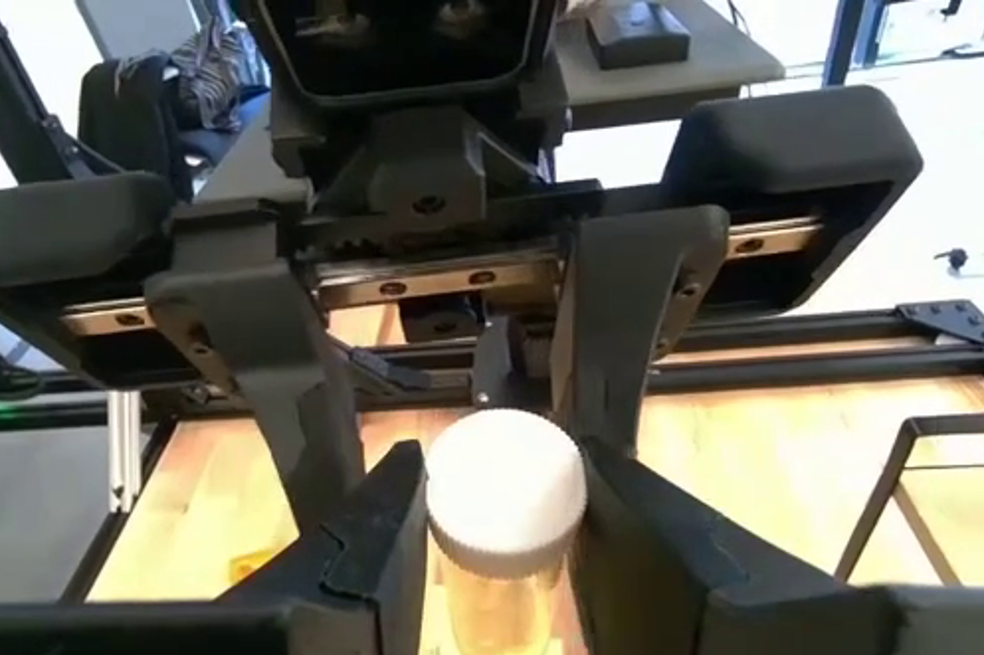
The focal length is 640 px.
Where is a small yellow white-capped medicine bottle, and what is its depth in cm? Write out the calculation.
Pixel: (505, 491)
Endpoints: (438, 543), (571, 543)
Size in pixels = 571 − 438 = 133 px
Real size ≈ 1.9 cm
Depth = focal length × real size ÷ size in pixels = 640 × 1.9 ÷ 133 = 9.1 cm
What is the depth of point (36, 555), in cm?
156.0
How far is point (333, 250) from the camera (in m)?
0.139
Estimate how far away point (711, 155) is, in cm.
12.5
